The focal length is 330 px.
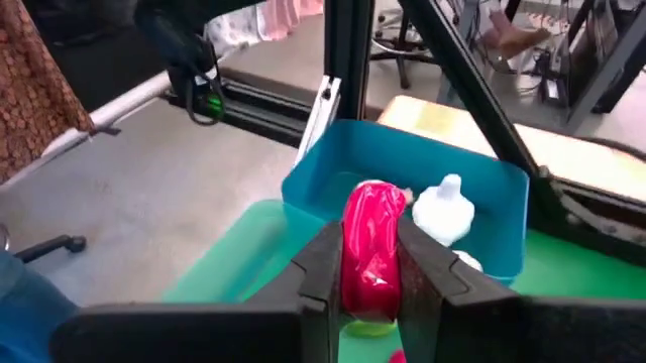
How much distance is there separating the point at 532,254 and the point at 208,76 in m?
0.436

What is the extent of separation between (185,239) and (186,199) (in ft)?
0.717

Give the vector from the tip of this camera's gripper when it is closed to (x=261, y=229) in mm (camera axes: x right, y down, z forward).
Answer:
(-60, 20, 155)

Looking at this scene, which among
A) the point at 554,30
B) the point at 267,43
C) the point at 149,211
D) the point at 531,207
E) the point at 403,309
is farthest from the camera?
the point at 267,43

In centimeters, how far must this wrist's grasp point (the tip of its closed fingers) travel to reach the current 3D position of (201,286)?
15.6

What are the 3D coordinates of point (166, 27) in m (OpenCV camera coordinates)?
(-0.185, -0.181, 0.381)

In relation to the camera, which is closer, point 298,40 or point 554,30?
point 554,30

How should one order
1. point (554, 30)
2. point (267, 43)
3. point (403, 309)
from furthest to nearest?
point (267, 43) → point (554, 30) → point (403, 309)

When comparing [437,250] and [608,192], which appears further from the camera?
[608,192]

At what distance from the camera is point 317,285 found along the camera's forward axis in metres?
0.064

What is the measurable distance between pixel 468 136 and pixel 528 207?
147 mm

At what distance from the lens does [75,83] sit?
5.455 feet

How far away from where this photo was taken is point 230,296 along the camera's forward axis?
0.830 ft

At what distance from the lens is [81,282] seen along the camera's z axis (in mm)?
1114

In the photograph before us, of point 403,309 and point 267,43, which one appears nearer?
point 403,309

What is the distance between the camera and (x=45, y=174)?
1.499 m

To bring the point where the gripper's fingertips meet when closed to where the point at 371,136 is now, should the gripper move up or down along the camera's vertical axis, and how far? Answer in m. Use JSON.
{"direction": "up", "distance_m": 0.063}

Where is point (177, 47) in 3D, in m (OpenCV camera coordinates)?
(-0.179, -0.164, 0.398)

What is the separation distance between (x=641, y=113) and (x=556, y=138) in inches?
80.54

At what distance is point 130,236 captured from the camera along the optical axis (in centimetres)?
125.8

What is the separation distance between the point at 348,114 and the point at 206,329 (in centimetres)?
31.7

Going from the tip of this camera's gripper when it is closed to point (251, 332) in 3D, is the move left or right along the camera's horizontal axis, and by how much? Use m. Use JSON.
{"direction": "left", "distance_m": 0.018}

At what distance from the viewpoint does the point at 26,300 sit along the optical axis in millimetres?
652

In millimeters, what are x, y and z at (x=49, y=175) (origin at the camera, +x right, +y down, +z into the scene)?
(-1265, -25, 1494)

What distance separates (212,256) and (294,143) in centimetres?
21.2

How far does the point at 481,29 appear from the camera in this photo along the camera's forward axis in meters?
1.957

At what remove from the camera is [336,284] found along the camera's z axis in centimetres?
7.7
